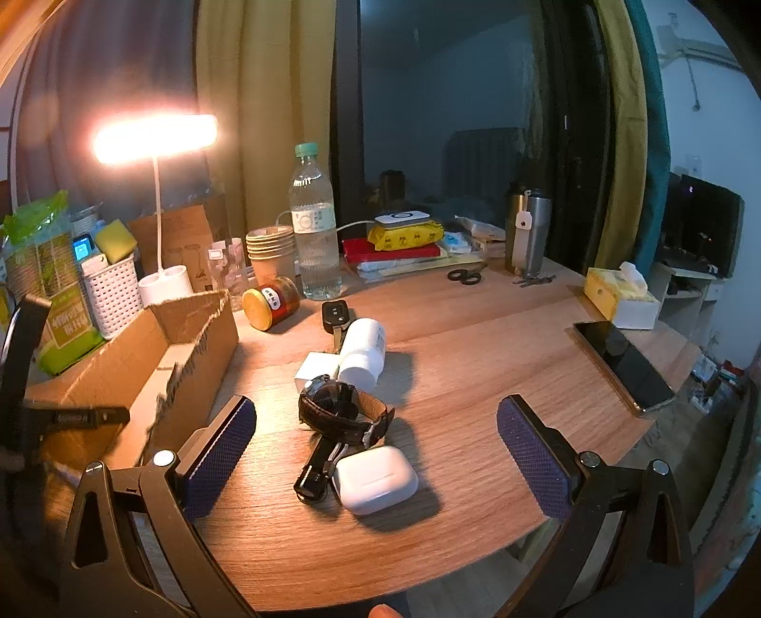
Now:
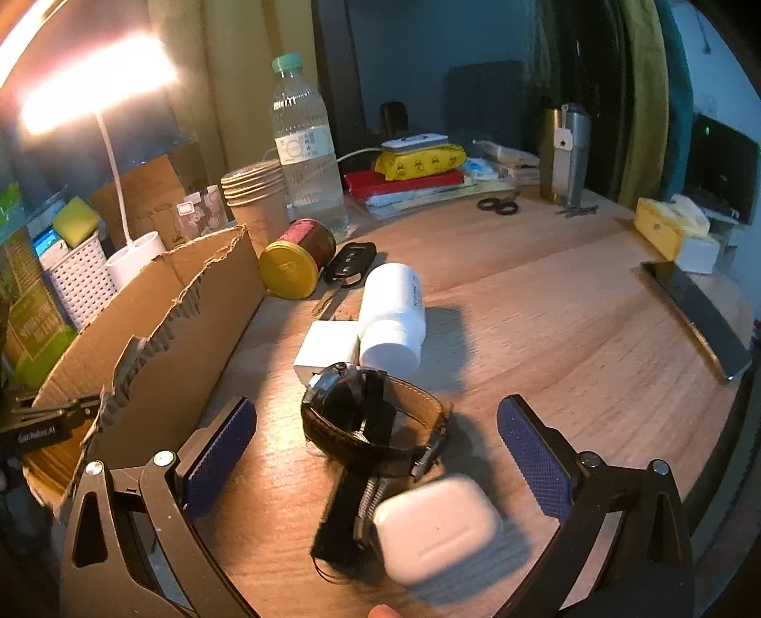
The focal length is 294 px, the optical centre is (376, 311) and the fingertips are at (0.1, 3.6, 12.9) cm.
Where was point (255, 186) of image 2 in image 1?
[273, 247]
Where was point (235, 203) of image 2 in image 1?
[255, 258]
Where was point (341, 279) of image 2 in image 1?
[329, 326]
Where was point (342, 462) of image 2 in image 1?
[321, 433]
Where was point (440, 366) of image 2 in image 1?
[390, 389]
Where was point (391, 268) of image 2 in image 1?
[364, 322]
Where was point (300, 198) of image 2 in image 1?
[306, 260]
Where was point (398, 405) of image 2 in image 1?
[360, 408]
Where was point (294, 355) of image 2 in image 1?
[295, 373]
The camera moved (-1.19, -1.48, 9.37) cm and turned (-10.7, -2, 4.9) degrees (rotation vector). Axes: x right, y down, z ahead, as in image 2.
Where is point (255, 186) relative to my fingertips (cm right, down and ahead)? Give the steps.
Match in image 1: (273, 247)
Lens distortion: too large to triangulate
Depth ≈ 27.3 cm
Right of the camera ≈ -12.8 cm
Down from the camera ≈ -13.2 cm
Offset = (right, down, depth) - fingertips = (-12.8, -13.2, 27.3) - (0.1, 3.6, 12.9) = (-12.9, -16.8, 14.4) cm
Would the fingertips close on that exact spot? no
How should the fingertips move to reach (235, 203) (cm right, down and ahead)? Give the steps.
Match in image 1: (255, 258)
Lens distortion: too large to triangulate
Depth ≈ 28.3 cm
Right of the camera ≈ -15.6 cm
Down from the camera ≈ -11.9 cm
Offset = (right, down, depth) - fingertips = (-15.6, -11.9, 28.3) - (0.1, 3.6, 12.9) = (-15.7, -15.5, 15.4) cm
Would the fingertips close on that exact spot? no
